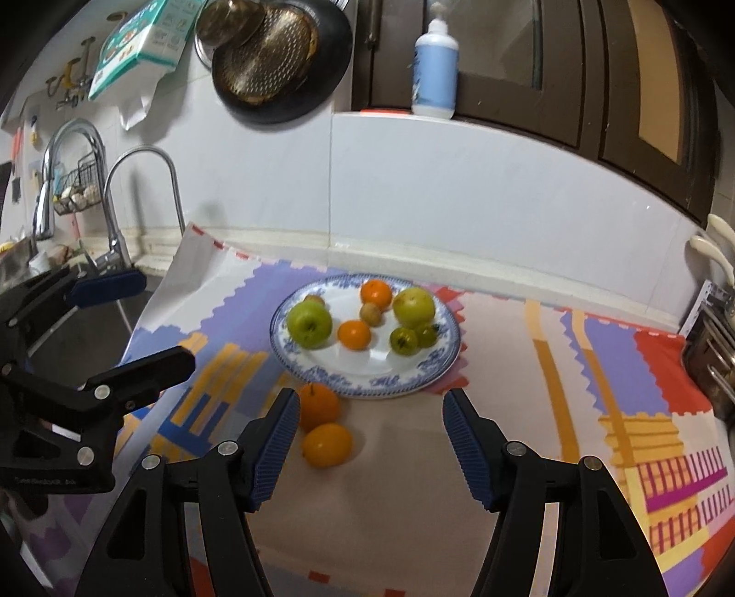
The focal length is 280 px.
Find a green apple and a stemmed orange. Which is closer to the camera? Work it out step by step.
Green apple: at (309, 324), depth ≈ 27.8 cm
Stemmed orange: at (318, 404), depth ≈ 20.6 cm
Comparison: 20.6 < 27.8
Answer: stemmed orange
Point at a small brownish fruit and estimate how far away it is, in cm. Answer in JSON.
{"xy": [371, 313], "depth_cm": 32.3}
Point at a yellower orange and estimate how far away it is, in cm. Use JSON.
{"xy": [327, 444], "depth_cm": 18.3}
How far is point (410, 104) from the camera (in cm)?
33.2
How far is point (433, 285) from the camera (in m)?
0.40
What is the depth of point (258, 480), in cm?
6.4
